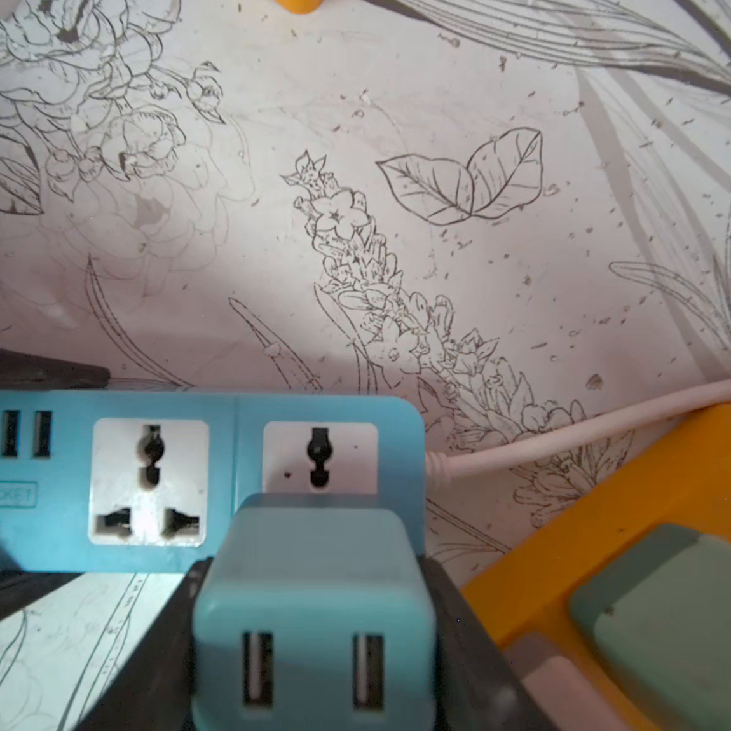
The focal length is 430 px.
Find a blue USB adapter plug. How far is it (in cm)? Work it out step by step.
Location: (307, 602)
Edge pixels: (193, 618), (435, 620)
Size in the image = sqrt((435 - 193)**2 + (620 - 618)**2) = 242 px
Real size ~ 3.9 cm
Depth = focal length * real size / size in the image = 430 * 3.9 / 242 = 6.9 cm
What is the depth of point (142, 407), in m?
0.12
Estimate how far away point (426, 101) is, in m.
0.17
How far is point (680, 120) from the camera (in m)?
0.17
